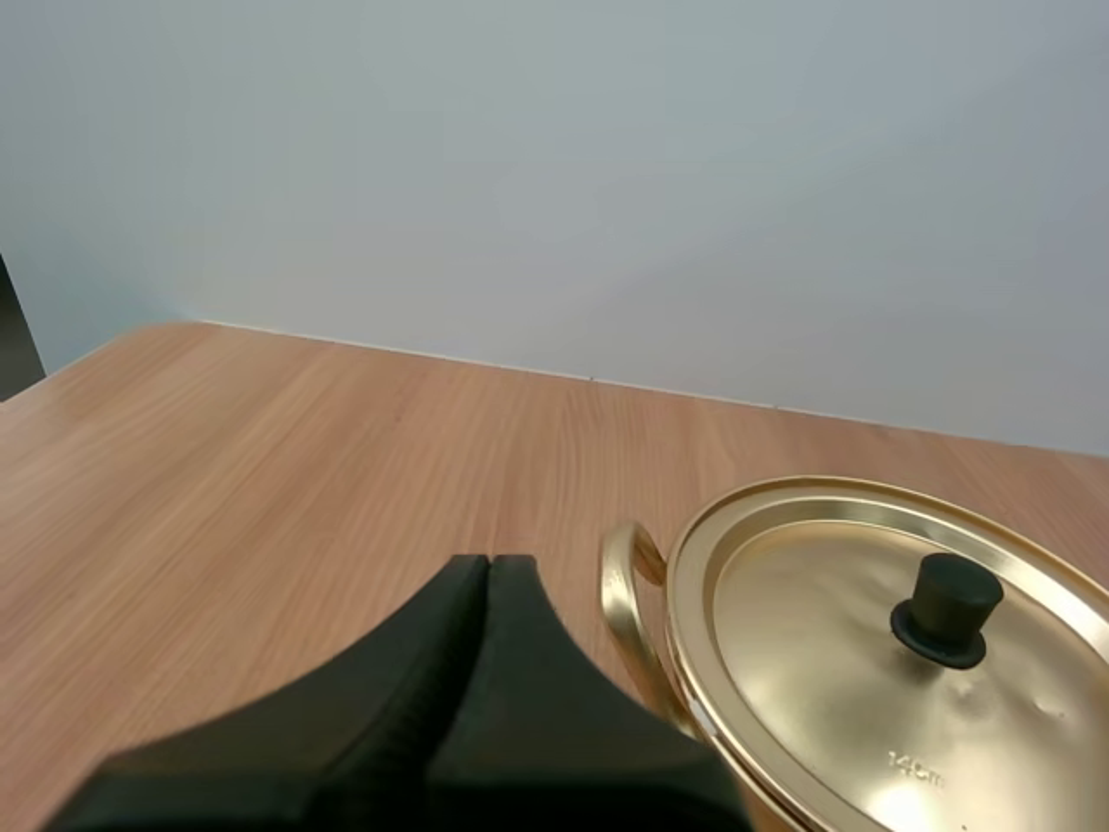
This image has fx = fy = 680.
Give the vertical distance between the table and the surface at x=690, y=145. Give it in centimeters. approx. 17.3 centimeters
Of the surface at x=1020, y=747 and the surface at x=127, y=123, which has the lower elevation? the surface at x=1020, y=747
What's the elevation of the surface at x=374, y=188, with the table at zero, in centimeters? approx. 12.0 centimeters
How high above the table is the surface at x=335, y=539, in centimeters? approx. 0.0 centimeters
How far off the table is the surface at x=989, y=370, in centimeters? approx. 5.6 centimeters
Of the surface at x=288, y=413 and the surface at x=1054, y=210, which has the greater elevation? the surface at x=1054, y=210
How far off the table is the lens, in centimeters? approx. 22.7 centimeters
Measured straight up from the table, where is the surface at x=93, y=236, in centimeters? approx. 6.0 centimeters
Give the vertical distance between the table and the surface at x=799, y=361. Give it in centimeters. approx. 4.1 centimeters
